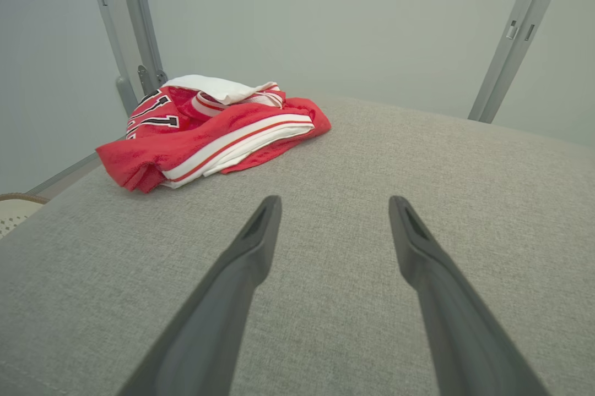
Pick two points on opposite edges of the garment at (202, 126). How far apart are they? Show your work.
True size ≈ 22.3 cm
Endpoints: (98, 154), (303, 99)
Size in pixels = sqrt((303 - 98)^2 + (154 - 99)^2) = 212 px
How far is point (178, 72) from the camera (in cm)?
85.7
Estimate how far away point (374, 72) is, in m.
0.726
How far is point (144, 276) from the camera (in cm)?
18.5
